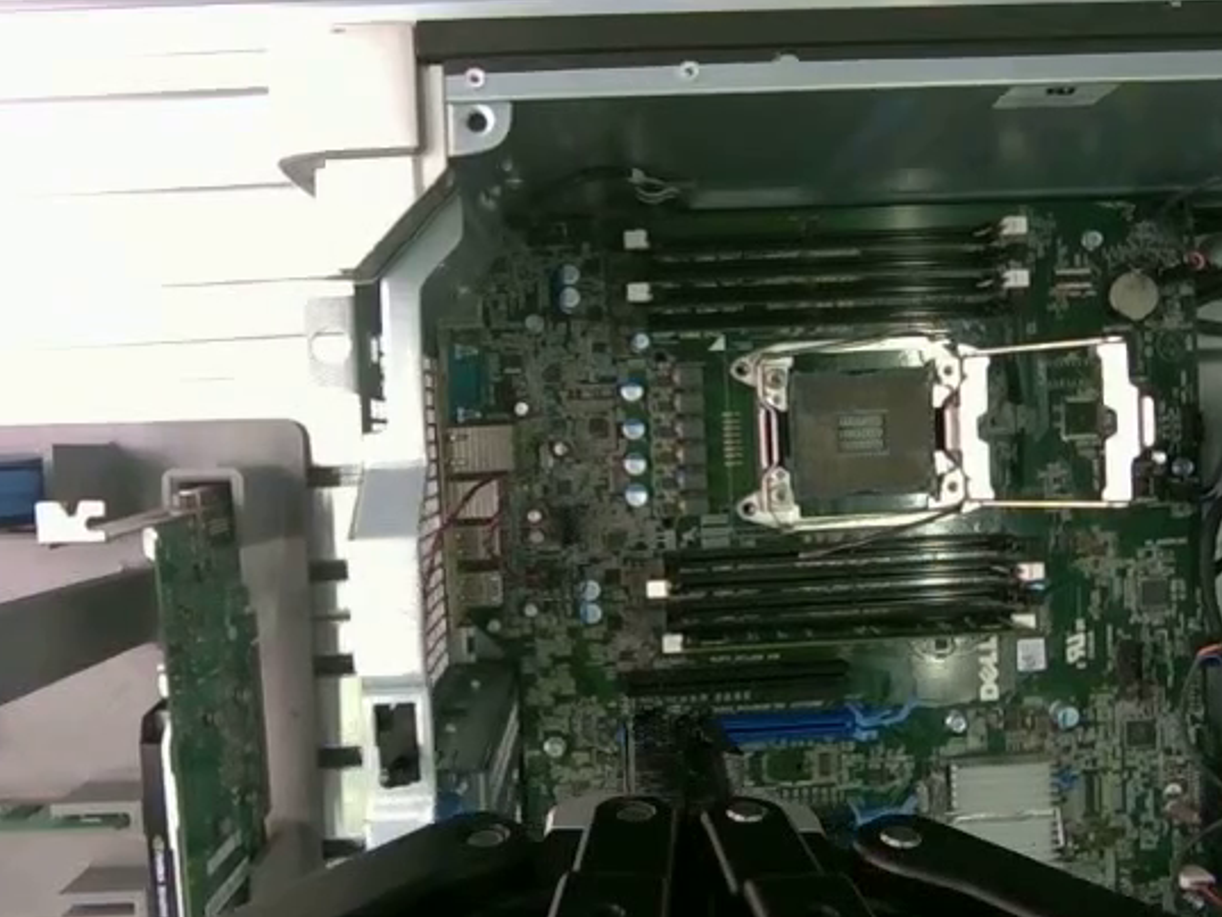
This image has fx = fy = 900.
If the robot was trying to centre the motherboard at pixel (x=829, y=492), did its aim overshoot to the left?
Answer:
Yes
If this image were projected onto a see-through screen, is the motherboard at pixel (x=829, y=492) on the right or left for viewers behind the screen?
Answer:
Left
